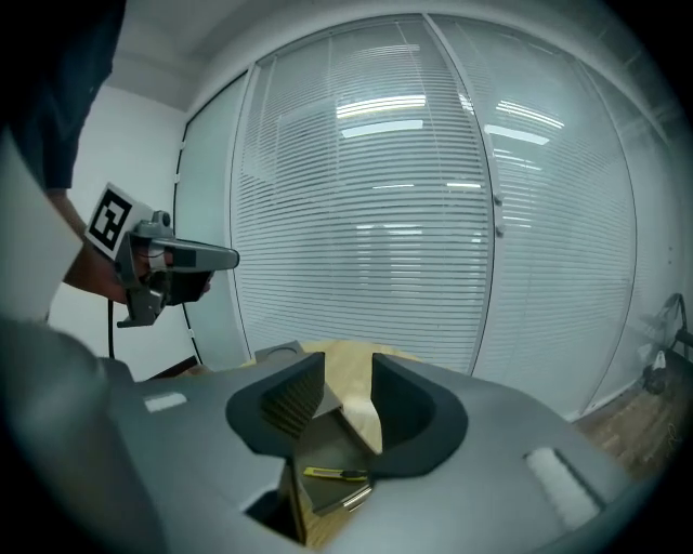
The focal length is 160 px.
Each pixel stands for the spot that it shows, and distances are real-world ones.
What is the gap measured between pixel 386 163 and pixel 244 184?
0.673m

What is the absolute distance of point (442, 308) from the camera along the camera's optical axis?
490 mm

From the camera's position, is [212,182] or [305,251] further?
[212,182]

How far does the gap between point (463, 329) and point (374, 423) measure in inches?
16.64

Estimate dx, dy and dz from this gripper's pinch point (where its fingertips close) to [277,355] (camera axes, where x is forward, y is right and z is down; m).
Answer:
(0.264, -0.170, 0.152)

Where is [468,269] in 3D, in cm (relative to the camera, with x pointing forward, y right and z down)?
(44.5, 37.7, -1.3)

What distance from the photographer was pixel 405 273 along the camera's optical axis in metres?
0.513

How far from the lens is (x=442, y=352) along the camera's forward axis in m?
0.507

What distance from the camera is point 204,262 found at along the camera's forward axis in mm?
139

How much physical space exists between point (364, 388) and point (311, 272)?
43.7 cm

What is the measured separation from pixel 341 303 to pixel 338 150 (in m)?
0.567

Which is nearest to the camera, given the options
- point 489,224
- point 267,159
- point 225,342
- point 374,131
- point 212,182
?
point 489,224

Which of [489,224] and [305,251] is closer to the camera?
[489,224]

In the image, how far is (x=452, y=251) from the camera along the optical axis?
1.493ft

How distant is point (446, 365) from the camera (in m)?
0.507

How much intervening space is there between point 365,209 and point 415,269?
0.844 feet

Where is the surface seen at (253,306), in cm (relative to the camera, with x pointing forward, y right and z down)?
(75.8, -47.8, 16.6)

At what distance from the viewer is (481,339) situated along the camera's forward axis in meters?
0.445

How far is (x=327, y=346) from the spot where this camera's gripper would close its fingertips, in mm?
462

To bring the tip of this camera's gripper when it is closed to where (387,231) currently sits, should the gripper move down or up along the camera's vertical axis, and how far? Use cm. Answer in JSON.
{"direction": "up", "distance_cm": 19.3}

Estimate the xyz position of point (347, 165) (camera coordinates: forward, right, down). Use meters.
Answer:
(0.514, -0.003, -0.386)

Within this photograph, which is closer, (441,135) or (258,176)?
(441,135)

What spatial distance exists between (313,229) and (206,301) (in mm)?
1016

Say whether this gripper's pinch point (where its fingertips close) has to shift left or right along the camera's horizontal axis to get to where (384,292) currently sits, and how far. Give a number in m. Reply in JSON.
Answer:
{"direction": "right", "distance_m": 0.133}

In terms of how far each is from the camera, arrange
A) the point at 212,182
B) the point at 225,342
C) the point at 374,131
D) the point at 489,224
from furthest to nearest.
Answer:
the point at 225,342, the point at 212,182, the point at 374,131, the point at 489,224

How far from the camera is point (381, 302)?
0.553 m

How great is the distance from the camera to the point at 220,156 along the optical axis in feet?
2.327
